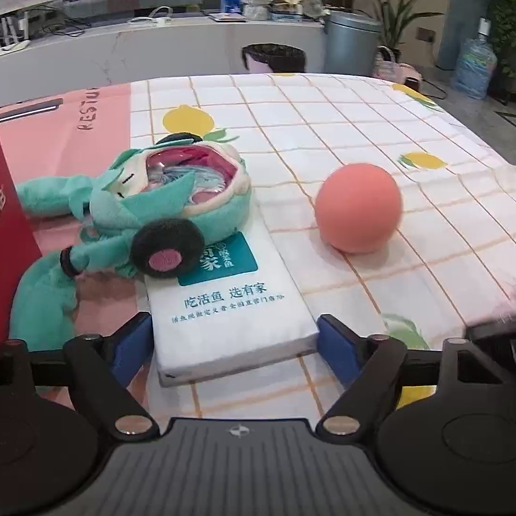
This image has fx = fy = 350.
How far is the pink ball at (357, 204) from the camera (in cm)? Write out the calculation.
Physical span ≈ 4.9 cm
Endpoints: (351, 163), (366, 254)
Span in the image = √((366 - 351)² + (254 - 163)²) = 92 px
Distance from the camera = focal length · physical span / span in the image = 350 · 4.9 / 92 = 18.6 cm
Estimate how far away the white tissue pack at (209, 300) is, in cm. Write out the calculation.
Physical span ≈ 6.2 cm
Endpoints: (152, 318), (290, 276)
Span in the image = √((290 - 152)² + (318 - 276)²) = 144 px
Distance from the camera = focal length · physical span / span in the image = 350 · 6.2 / 144 = 15.1 cm
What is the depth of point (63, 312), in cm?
14.0
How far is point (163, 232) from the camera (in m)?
0.142
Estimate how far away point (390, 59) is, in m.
1.467
